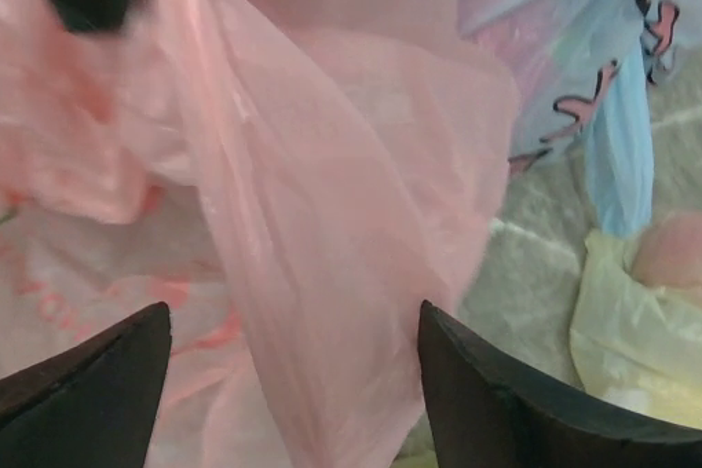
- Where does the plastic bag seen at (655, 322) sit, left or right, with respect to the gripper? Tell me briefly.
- I'm going with right.
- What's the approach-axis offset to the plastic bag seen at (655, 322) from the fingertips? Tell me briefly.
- 4.5 in.
